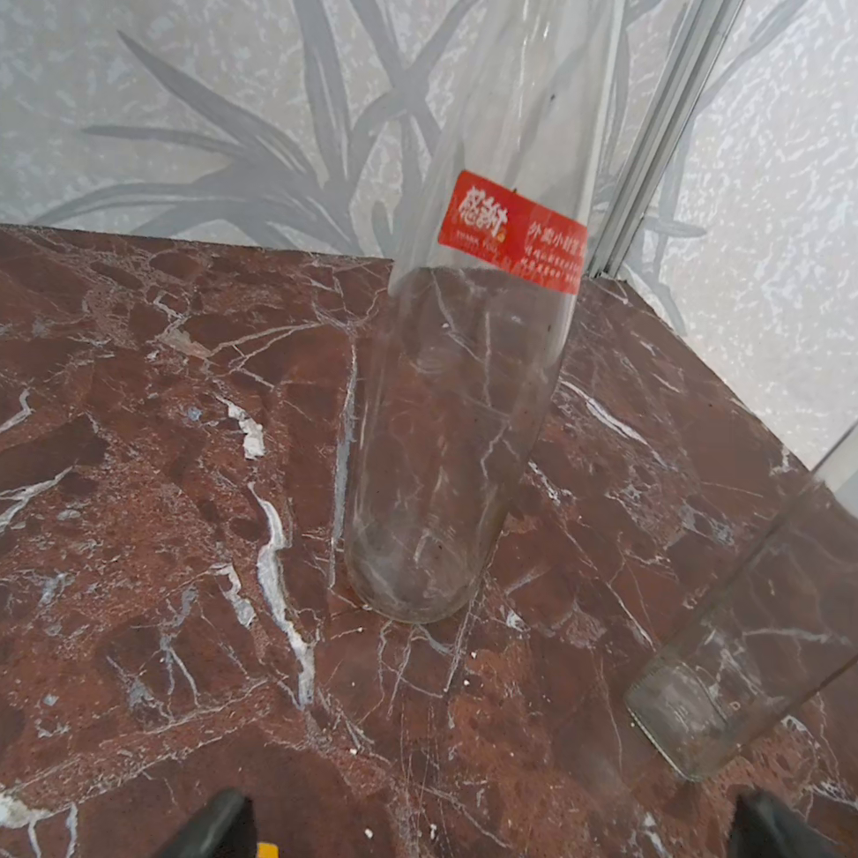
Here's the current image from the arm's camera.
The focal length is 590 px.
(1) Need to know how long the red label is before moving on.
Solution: Approximately 46 millimeters
